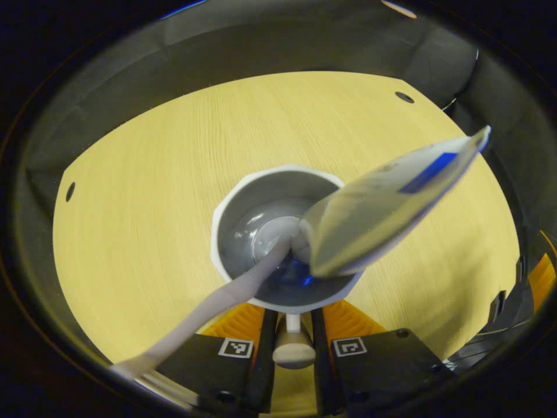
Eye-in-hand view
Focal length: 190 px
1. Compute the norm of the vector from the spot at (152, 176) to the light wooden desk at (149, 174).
0.9 cm
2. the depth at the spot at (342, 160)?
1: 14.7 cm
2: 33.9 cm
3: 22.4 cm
3
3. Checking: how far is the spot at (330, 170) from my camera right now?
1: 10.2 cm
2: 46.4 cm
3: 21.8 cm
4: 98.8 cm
3
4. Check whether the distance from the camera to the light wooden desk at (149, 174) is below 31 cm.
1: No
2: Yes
2
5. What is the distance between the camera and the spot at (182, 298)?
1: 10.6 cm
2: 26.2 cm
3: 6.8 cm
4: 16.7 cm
4
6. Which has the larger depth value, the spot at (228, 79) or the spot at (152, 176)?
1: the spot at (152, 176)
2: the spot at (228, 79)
2
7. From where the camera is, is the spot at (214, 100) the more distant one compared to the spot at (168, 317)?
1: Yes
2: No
1
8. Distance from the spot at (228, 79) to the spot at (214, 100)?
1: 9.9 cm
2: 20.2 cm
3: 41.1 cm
1
